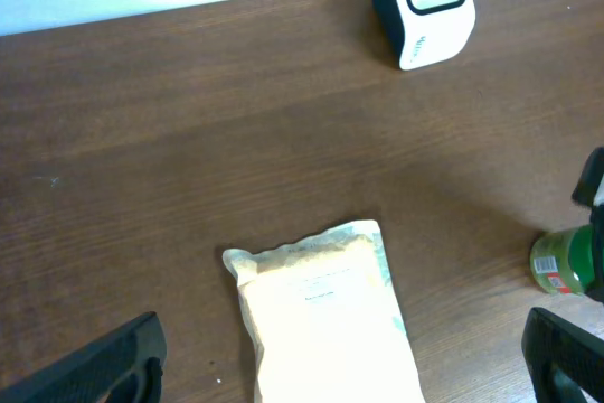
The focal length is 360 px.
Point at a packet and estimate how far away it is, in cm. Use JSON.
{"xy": [319, 302], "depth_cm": 32.5}
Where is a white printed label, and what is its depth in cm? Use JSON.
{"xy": [545, 263], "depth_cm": 36.1}
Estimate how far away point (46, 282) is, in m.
0.315
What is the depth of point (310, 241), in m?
0.354
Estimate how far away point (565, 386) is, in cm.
8.3
